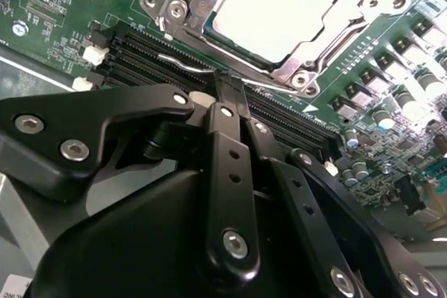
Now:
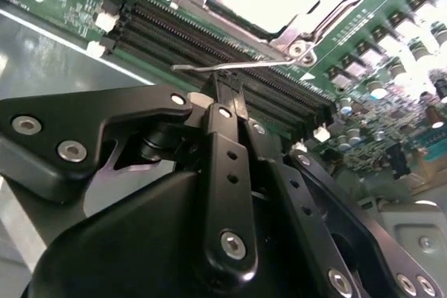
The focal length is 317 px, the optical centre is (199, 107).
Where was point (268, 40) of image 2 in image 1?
[269, 71]
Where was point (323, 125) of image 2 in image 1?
[330, 160]
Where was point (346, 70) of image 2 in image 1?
[352, 100]
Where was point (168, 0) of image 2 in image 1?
[162, 31]
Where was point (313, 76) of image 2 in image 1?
[317, 108]
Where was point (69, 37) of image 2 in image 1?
[52, 74]
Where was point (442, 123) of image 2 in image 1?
out of view
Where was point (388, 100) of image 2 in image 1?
[395, 130]
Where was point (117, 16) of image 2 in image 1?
[106, 49]
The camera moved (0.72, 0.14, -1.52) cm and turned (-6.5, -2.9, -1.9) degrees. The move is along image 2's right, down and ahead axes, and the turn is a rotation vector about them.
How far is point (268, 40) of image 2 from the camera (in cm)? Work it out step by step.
In image 1: (269, 71)
Lens distortion: small
Corrected for the turn = (269, 71) rotated by (6.5, 2.9, 1.9) degrees = (289, 36)
Disparity in x = 289 - 268 = 21 px
Pixels from centre = 289 - 199 = 90 px
Depth = (focal length · move right - pixels from centre · move ahead) / disparity = (317 · 0.72 - 90 · (-1.52)) / 21 = (228.24 - (-136.8)) / 21 = 365.04 / 21 = 17.4 cm
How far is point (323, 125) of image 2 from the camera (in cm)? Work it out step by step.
In image 1: (330, 160)
Lens distortion: small
Corrected for the turn = (330, 160) rotated by (6.5, 2.9, 1.9) degrees = (346, 129)
Disparity in x = 346 - 323 = 23 px
Pixels from centre = 346 - 199 = 147 px
Depth = (focal length · move right - pixels from centre · move ahead) / disparity = (317 · 0.72 - 147 · (-1.52)) / 23 = (228.24 - (-223.44)) / 23 = 451.68 / 23 = 19.6 cm
